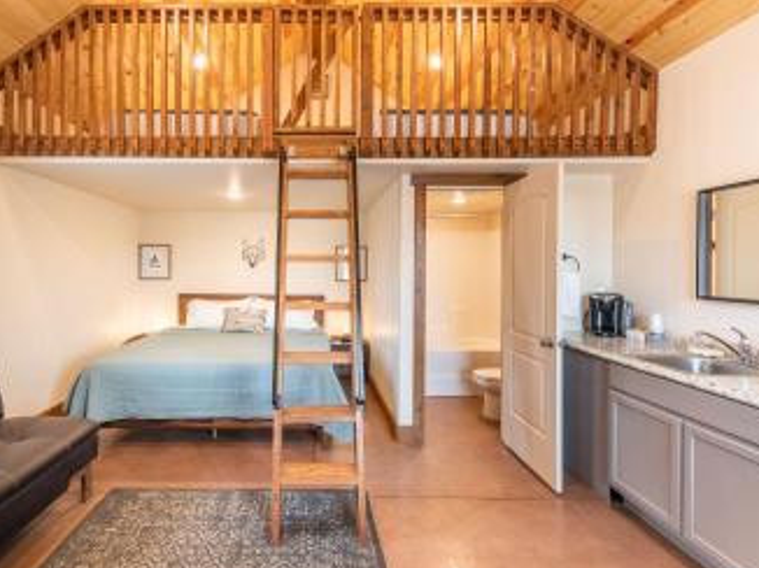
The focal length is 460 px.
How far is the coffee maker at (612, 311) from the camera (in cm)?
321.1
